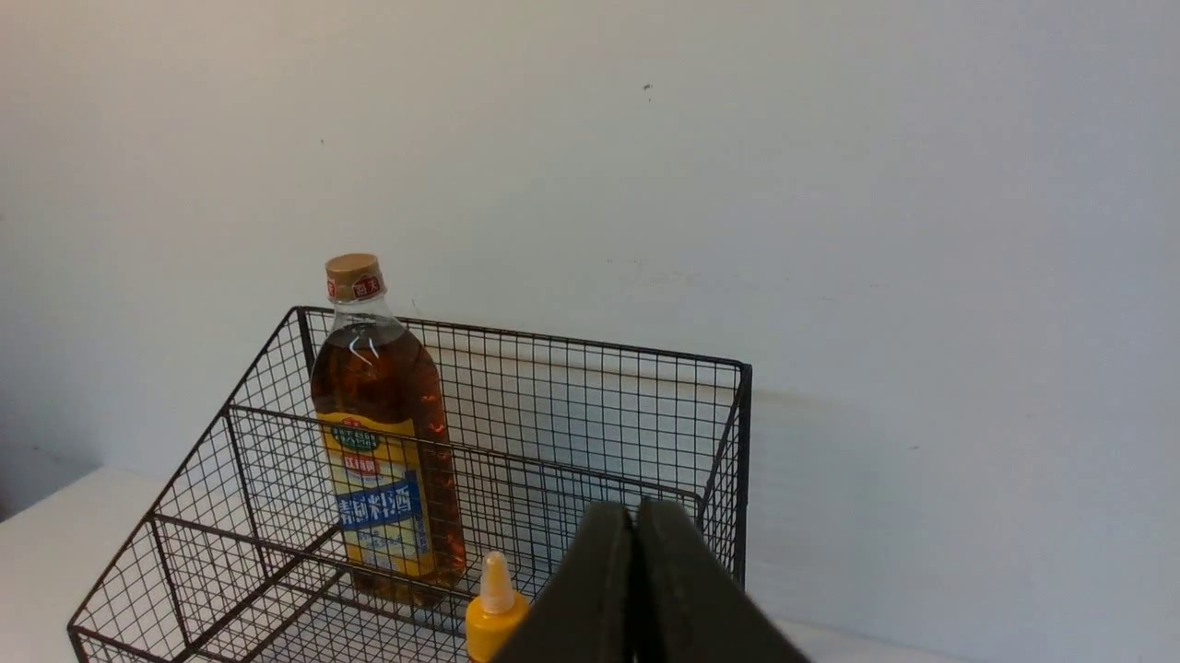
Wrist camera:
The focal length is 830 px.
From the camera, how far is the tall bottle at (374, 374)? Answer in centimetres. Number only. 54.2
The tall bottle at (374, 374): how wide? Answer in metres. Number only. 0.082
